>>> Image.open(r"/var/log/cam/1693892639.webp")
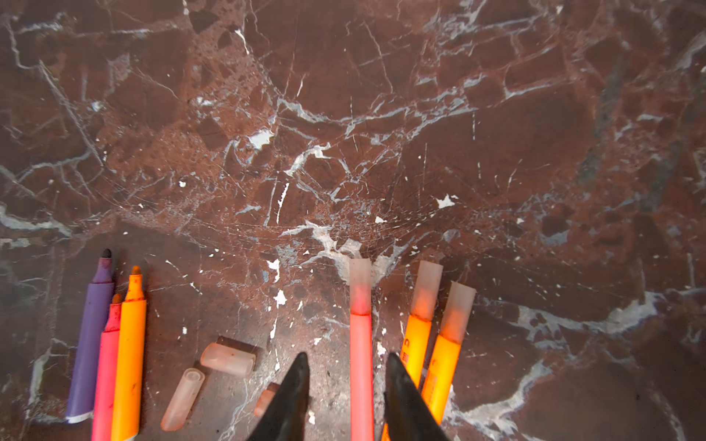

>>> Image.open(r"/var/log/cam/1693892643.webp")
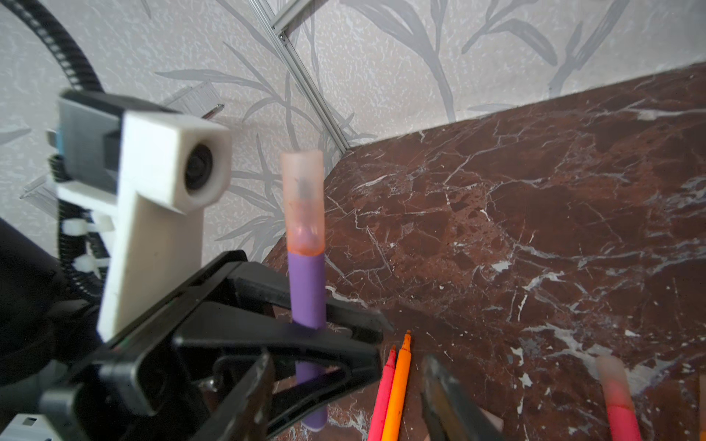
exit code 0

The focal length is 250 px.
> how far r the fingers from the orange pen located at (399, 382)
23.1 centimeters
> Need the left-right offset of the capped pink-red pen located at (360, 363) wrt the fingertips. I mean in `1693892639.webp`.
1.3 centimeters right
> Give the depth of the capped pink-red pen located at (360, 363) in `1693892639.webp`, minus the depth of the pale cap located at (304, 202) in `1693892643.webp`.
7.6 centimeters
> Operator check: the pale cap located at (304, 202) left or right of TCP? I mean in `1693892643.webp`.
left
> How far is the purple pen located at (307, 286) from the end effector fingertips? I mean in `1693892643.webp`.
3.0 centimeters
